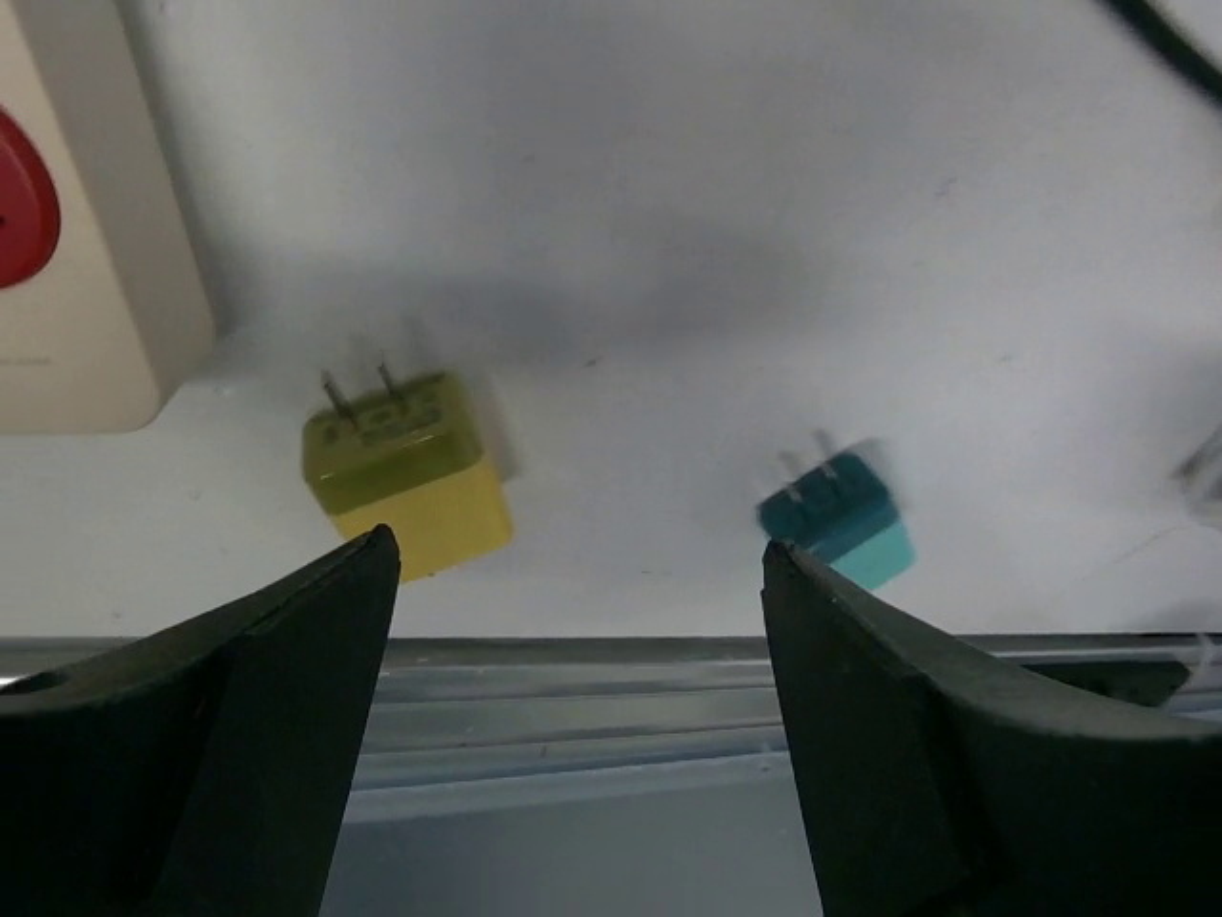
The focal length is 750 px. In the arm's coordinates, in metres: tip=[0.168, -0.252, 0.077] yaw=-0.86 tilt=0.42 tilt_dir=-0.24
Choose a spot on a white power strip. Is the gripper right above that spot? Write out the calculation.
White power strip: at (104, 319)
Spot straight below the gripper: (502, 385)
Offset right in the picture ≈ -0.074 m
Offset up in the picture ≈ 0.046 m
Picture right, in the arm's axes = (cos(yaw), sin(yaw)) = (cos(-0.86), sin(-0.86)) = (0.652, -0.758)
Picture up, in the arm's axes = (-sin(yaw), cos(yaw)) = (0.758, 0.652)
Move = offset right * picture right + offset up * picture up = -0.074 * (0.652, -0.758) + 0.046 * (0.758, 0.652) = (-0.013, 0.086) m
Target = tip + move = (0.168, -0.252) + (-0.013, 0.086) = (0.155, -0.166) m
Distance to move = sqrt((-0.013)^2 + 0.086^2) = 0.087 m
Lined up (within 0.02 m)? 0.087 >= 0.02, so no
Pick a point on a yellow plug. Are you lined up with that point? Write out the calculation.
Yellow plug: at (396, 457)
Spot straight below the gripper: (502, 385)
Offset right in the picture ≈ -0.030 m
Offset up in the picture ≈ 0.000 m
Picture right, in the arm's axes = (cos(yaw), sin(yaw)) = (cos(-0.86), sin(-0.86)) = (0.652, -0.758)
Picture up, in the arm's axes = (-sin(yaw), cos(yaw)) = (0.758, 0.652)
Move = offset right * picture right + offset up * picture up = -0.030 * (0.652, -0.758) + 0.000 * (0.758, 0.652) = (-0.020, 0.023) m
Target = tip + move = (0.168, -0.252) + (-0.020, 0.023) = (0.148, -0.229) m
Distance to move = sqrt((-0.020)^2 + 0.023^2) = 0.030 m
Lined up (within 0.02 m)? 0.030 >= 0.02, so no
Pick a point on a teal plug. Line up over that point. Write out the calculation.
Teal plug: at (837, 511)
Spot straight below the gripper: (502, 385)
Offset right in the picture ≈ 0.103 m
Offset up in the picture ≈ -0.054 m
Picture right, in the arm's axes = (cos(yaw), sin(yaw)) = (cos(-0.86), sin(-0.86)) = (0.652, -0.758)
Picture up, in the arm's axes = (-sin(yaw), cos(yaw)) = (0.758, 0.652)
Move = offset right * picture right + offset up * picture up = 0.103 * (0.652, -0.758) + (-0.054) * (0.758, 0.652) = (0.026, -0.113) m
Target = tip + move = (0.168, -0.252) + (0.026, -0.113) = (0.194, -0.365) m
Distance to move = sqrt(0.026^2 + (-0.113)^2) = 0.116 m
Lined up already (within 0.02 m)? 0.116 >= 0.02, so no
